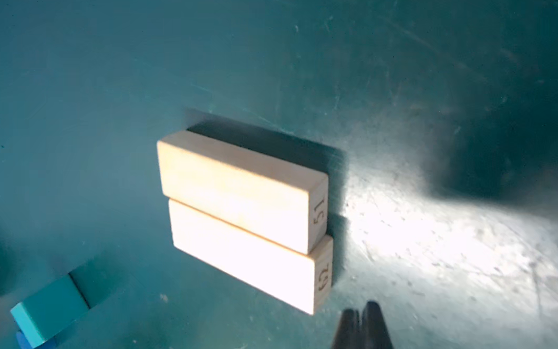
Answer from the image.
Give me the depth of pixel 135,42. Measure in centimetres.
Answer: 17.1 centimetres
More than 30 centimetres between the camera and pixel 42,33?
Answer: Nope
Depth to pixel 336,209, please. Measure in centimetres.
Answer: 13.6 centimetres
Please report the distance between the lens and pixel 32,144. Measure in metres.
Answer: 0.270 metres
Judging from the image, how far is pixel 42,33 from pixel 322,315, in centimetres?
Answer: 20.2 centimetres
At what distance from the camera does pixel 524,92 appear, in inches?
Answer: 3.2 inches
